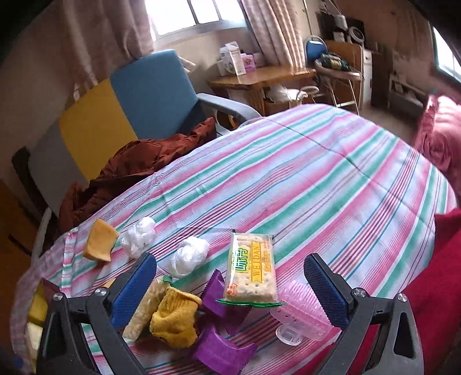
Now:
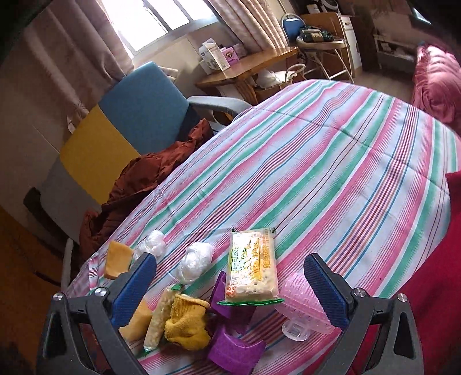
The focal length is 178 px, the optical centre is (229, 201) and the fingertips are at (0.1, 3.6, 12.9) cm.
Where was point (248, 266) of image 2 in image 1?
[249, 268]
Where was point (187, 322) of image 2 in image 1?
[179, 317]
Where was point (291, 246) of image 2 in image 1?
[288, 255]
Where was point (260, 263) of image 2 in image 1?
[262, 266]
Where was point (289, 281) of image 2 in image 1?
[288, 287]
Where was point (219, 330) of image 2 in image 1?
[208, 329]
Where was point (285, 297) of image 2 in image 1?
[283, 302]
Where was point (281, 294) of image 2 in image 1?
[280, 299]
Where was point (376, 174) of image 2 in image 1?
[372, 204]
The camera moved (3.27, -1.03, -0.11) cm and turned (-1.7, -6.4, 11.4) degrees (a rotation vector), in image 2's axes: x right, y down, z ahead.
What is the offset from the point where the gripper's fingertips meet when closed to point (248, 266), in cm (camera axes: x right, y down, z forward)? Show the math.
In image 1: (249, 268)
Lens distortion: small
Corrected for the turn = (249, 268) rotated by (1.7, 6.4, -11.4) degrees = (282, 256)
Shift in x = 282 - 248 = 34 px
Pixels from centre = 282 - 229 = 53 px
Depth = (focal length × move right - pixels from centre × move ahead) / shift = (178 × 3.27 - 53 × (-0.11)) / 34 = (582.06 - (-5.83)) / 34 = 587.89 / 34 = 17.3 cm
Right of the camera ≈ 1.9 cm
Down from the camera ≈ 6.7 cm
From the fingertips = (right, down, depth) - fingertips = (1.9, 6.7, 17.3) - (0.1, 3.6, 12.9) = (1.8, 3.1, 4.4) cm
If I closed now, would that point be between the fingertips? no
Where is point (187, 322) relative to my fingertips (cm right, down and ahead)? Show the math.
In image 1: (179, 317)
Lens distortion: too large to triangulate
Depth by eye ≈ 14.6 cm
Right of the camera ≈ -4.3 cm
Down from the camera ≈ 12.1 cm
From the fingertips = (right, down, depth) - fingertips = (-4.3, 12.1, 14.6) - (0.1, 3.6, 12.9) = (-4.4, 8.5, 1.7) cm
If I closed now, would that point be between the fingertips? no
